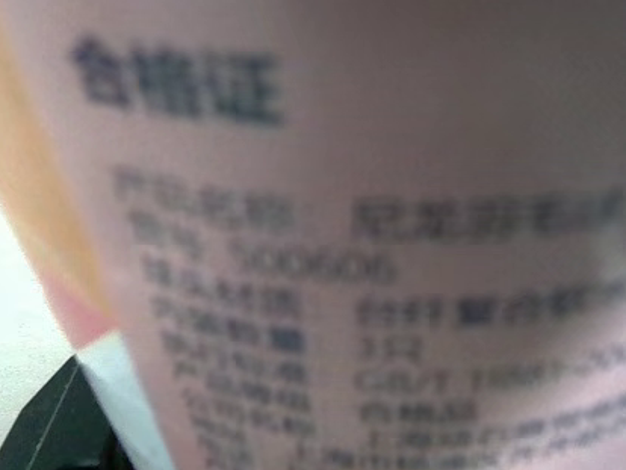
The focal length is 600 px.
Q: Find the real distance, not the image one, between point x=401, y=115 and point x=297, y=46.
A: 0.3 inches.
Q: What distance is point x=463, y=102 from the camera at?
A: 1.5 inches.
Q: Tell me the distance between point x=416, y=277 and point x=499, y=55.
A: 0.7 inches.
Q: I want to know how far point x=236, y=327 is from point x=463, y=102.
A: 1.0 inches.
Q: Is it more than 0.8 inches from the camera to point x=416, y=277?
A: Yep.
